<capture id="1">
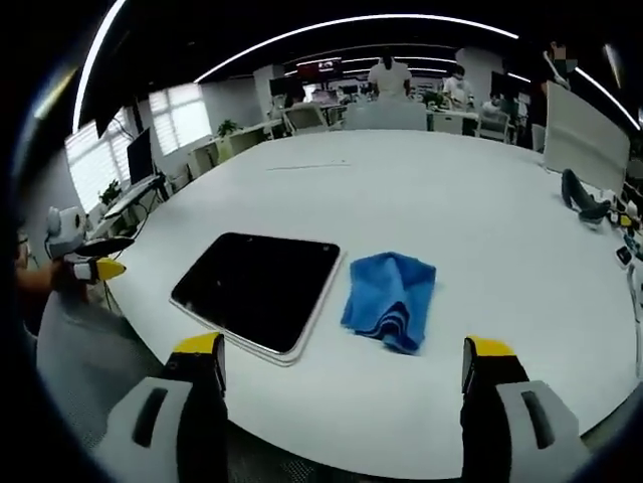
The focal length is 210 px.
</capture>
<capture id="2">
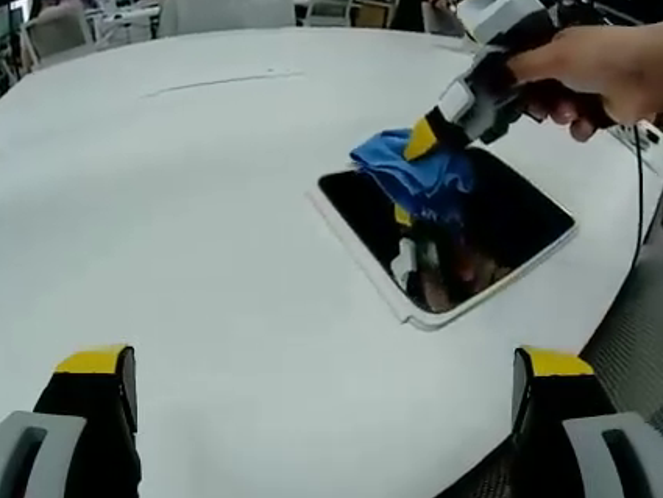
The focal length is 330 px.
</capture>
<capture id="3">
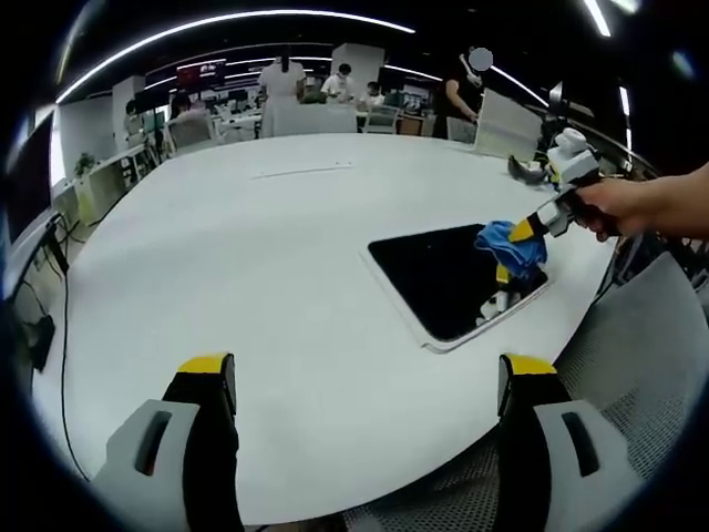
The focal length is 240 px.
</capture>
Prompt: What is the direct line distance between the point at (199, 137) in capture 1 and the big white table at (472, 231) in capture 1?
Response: 508.9 centimeters

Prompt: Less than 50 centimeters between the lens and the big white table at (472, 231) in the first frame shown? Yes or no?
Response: yes

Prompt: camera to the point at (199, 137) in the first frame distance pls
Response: 353.0 centimeters

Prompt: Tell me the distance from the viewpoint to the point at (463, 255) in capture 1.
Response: 23.6 centimeters

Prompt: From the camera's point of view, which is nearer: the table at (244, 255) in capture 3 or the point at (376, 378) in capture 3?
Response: the point at (376, 378) in capture 3

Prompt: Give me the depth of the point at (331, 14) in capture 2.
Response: 270.2 centimeters

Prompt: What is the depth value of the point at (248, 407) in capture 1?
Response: 13.1 centimeters

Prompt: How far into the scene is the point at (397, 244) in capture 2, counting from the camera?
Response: 25.3 centimeters

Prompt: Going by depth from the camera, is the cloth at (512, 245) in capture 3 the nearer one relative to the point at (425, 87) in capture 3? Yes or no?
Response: yes

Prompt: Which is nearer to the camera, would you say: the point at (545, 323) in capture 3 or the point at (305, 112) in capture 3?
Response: the point at (545, 323) in capture 3

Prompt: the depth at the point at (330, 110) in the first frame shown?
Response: 265.4 centimeters

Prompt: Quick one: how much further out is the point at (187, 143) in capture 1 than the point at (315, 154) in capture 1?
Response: 263.1 centimeters

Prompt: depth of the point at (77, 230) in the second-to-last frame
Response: 24.2 centimeters

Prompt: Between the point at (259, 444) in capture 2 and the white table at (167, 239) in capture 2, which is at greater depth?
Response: the white table at (167, 239) in capture 2

